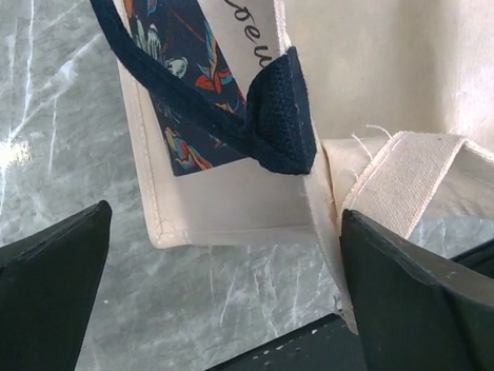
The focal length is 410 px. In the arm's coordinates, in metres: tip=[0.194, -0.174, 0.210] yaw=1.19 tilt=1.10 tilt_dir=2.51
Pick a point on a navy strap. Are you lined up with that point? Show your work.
Navy strap: at (276, 135)
Spot straight below the gripper: (123, 223)
Error right in the picture ≈ 0.004 m
Error up in the picture ≈ 0.023 m
Picture right, in the arm's axes = (cos(yaw), sin(yaw)) = (cos(1.19), sin(1.19)) = (0.372, 0.928)
Picture up, in the arm's axes = (-sin(yaw), cos(yaw)) = (-0.928, 0.372)
Move = error right × picture right + error up × picture up = 0.004 × (0.372, 0.928) + 0.023 × (-0.928, 0.372) = (-0.020, 0.012) m
New position = tip + move = (0.194, -0.174) + (-0.020, 0.012) = (0.174, -0.162) m
Distance to move = √((-0.020)² + 0.012²) = 0.023 m
Lined up (within 0.02 m)? 0.023 ≥ 0.02, so no
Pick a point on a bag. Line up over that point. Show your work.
Bag: at (433, 21)
Spot straight below the gripper: (123, 223)
Error right in the picture ≈ 0.126 m
Error up in the picture ≈ 0.110 m
Picture right, in the arm's axes = (cos(yaw), sin(yaw)) = (cos(1.19), sin(1.19)) = (0.372, 0.928)
Picture up, in the arm's axes = (-sin(yaw), cos(yaw)) = (-0.928, 0.372)
Move = error right × picture right + error up × picture up = 0.126 × (0.372, 0.928) + 0.110 × (-0.928, 0.372) = (-0.055, 0.158) m
New position = tip + move = (0.194, -0.174) + (-0.055, 0.158) = (0.139, -0.016) m
Distance to move = √((-0.055)² + 0.158²) = 0.167 m
Lined up already (within 0.02 m)? 0.167 ≥ 0.02, so no
